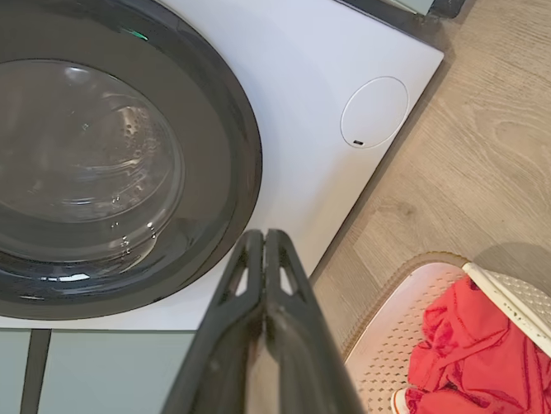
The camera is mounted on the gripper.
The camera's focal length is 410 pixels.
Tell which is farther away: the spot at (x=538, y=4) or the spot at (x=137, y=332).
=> spot at (x=137, y=332)
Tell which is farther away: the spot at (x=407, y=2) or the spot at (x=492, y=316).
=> spot at (x=407, y=2)
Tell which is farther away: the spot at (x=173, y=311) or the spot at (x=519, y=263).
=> spot at (x=173, y=311)
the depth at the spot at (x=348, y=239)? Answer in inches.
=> 29.7
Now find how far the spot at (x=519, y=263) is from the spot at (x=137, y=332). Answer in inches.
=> 24.2
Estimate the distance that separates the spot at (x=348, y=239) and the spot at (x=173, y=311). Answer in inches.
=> 13.2
